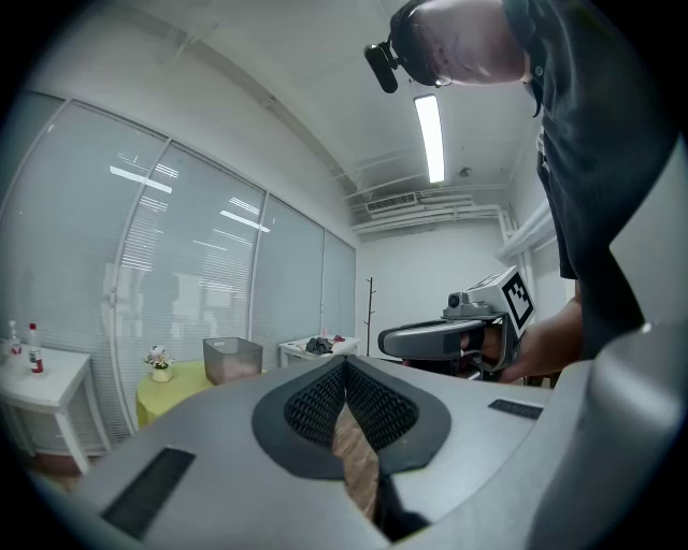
| more distant of the spot at (x=316, y=318) / the spot at (x=419, y=233) | the spot at (x=419, y=233) |
| closer to viewer the spot at (x=402, y=165) vs the spot at (x=285, y=237) | the spot at (x=285, y=237) |
| camera range to the spot at (x=295, y=216) | 195 centimeters |
| the spot at (x=312, y=255) z-depth | 221 centimeters |
